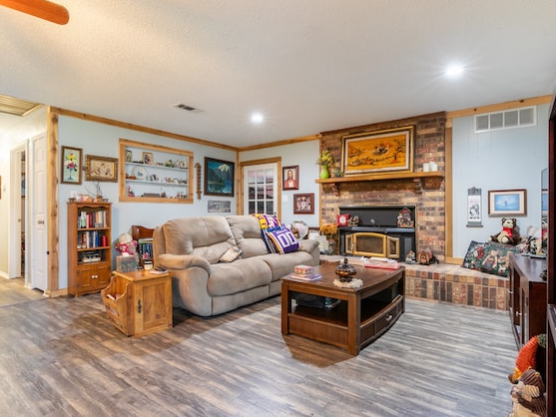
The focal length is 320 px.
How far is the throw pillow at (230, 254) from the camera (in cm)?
381.1
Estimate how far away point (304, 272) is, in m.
2.881
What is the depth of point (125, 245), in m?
4.637
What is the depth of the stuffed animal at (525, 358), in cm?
163.8
